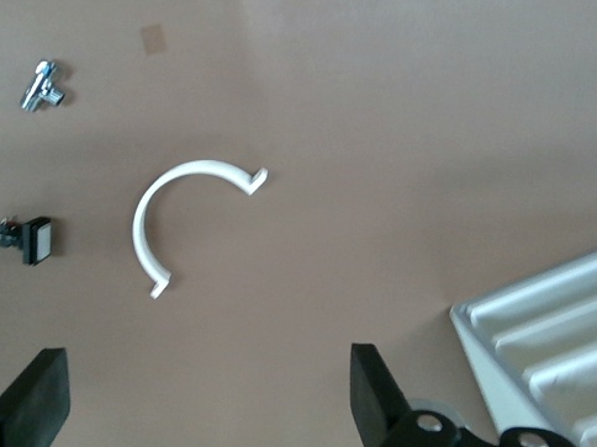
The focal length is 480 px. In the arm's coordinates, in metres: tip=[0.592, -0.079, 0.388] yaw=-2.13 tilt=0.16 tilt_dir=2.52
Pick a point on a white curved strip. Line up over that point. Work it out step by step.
White curved strip: at (139, 232)
Going straight down, the gripper lands at: (236, 144)
Error right in the picture ≈ -0.113 m
Error up in the picture ≈ -0.098 m
Picture right, in the arm's axes = (cos(yaw), sin(yaw)) = (cos(-2.13), sin(-2.13)) = (-0.531, -0.848)
Picture up, in the arm's axes = (-sin(yaw), cos(yaw)) = (0.848, -0.531)
Move = error right · picture right + error up · picture up = -0.113 · (-0.531, -0.848) + (-0.098) · (0.848, -0.531) = (-0.023, 0.148) m
Goal = tip + move = (0.592, -0.079) + (-0.023, 0.148) = (0.569, 0.069) m
Length of the move = √((-0.023)² + 0.148²) = 0.150 m
Lined up already (within 0.02 m)? 0.150 ≥ 0.02, so no
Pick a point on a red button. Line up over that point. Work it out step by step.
Red button: at (30, 239)
Going straight down, the gripper lands at: (236, 144)
Error right in the picture ≈ -0.237 m
Error up in the picture ≈ -0.100 m
Picture right, in the arm's axes = (cos(yaw), sin(yaw)) = (cos(-2.13), sin(-2.13)) = (-0.531, -0.848)
Picture up, in the arm's axes = (-sin(yaw), cos(yaw)) = (0.848, -0.531)
Move = error right · picture right + error up · picture up = -0.237 · (-0.531, -0.848) + (-0.100) · (0.848, -0.531) = (0.041, 0.254) m
Goal = tip + move = (0.592, -0.079) + (0.041, 0.254) = (0.633, 0.175) m
Length of the move = √(0.041² + 0.254²) = 0.257 m
Lined up already (within 0.02 m)? 0.257 ≥ 0.02, so no
